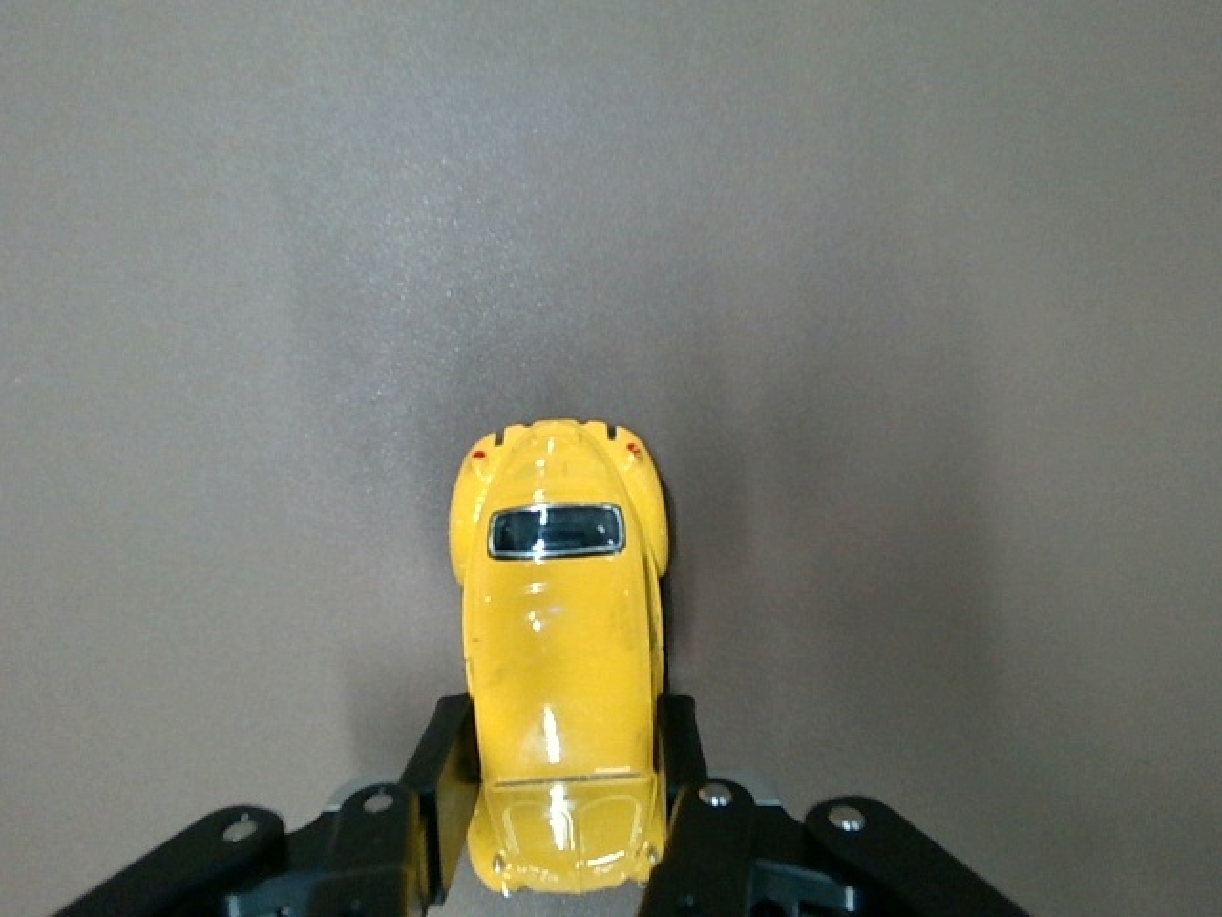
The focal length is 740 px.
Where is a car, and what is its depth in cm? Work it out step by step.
Location: (558, 507)
Endpoints: (465, 657), (664, 653)
Apparent span = √((664 − 465)² + (657 − 653)²) = 199 px
True span ≈ 4.1 cm
Depth = focal length × true span / apparent span = 740 × 4.1 / 199 = 15.2 cm
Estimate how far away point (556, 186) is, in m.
0.17
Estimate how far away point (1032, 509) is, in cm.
17.9
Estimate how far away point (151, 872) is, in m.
0.10
